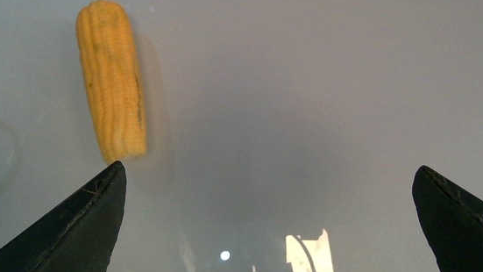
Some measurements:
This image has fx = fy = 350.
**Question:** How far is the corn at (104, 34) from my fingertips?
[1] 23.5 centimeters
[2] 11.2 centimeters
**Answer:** [1]

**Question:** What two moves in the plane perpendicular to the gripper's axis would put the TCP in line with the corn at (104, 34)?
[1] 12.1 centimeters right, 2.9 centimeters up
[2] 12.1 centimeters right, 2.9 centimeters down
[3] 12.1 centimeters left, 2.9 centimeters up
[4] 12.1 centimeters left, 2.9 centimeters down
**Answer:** [4]

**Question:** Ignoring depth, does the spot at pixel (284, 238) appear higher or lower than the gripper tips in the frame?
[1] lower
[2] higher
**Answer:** [1]

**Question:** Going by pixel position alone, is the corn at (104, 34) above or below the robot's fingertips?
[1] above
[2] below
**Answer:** [1]

